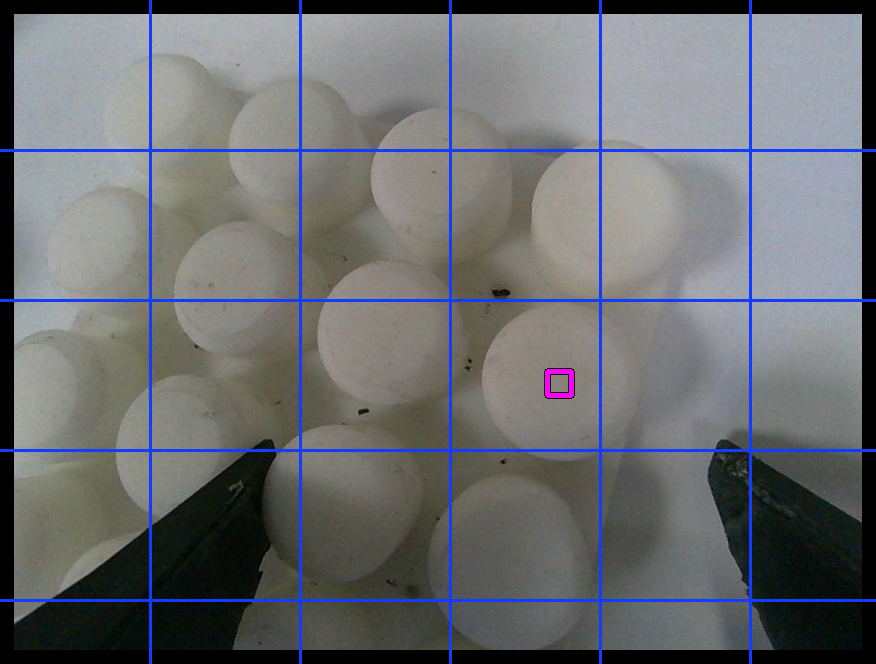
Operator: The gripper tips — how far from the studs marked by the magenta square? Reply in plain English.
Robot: 2.4 cm, roughly.
